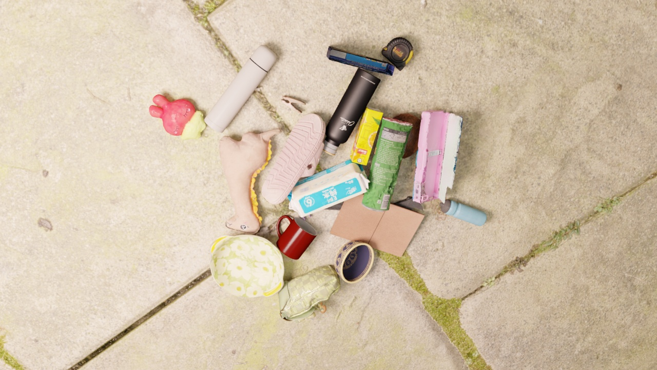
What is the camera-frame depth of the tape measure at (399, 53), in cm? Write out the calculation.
Edge pixels: (389, 42), (409, 61)
Actual span parallel to the image plane ≈ 6.6 cm
Apparent span = sqrt((409 - 389)^2 + (61 - 42)^2) = 28 px
Focal length ≈ 470 px
Depth = focal length * actual span / apparent span = 470 * 6.6 / 28 = 110.8 cm
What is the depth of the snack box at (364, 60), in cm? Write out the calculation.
Edge pixels: (327, 52), (393, 70)
Actual span parallel to the image plane ≈ 15.8 cm
Apparent span = sqrt((393 - 327)^2 + (70 - 52)^2) = 68 px
Depth = focal length * actual span / apparent span = 470 * 15.8 / 68 = 109.2 cm
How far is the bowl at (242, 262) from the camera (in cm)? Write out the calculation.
Edge pixels: (209, 265), (284, 265)
Actual span parallel to the image plane ≈ 19.3 cm
Apparent span = 284 - 209 = 75 px
Depth = focal length * actual span / apparent span = 470 * 19.3 / 75 = 120.9 cm
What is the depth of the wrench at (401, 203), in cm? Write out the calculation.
Edge pixels: (330, 207), (422, 207)
Actual span parallel to the image plane ≈ 24.1 cm
Apparent span = 422 - 330 = 92 px
Depth = focal length * actual span / apparent span = 470 * 24.1 / 92 = 123.1 cm
